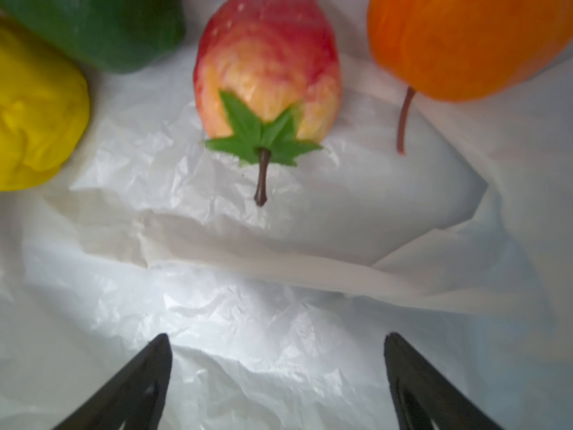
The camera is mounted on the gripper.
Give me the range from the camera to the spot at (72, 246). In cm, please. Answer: approx. 14.5 centimeters
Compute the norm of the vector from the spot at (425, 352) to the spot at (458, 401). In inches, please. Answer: approx. 3.4 inches
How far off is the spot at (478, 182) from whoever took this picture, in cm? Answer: approx. 12.5 centimeters
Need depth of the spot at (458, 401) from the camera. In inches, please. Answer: approx. 2.6 inches
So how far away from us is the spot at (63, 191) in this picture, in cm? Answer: approx. 14.2 centimeters
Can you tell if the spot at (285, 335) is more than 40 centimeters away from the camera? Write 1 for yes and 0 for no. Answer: 0
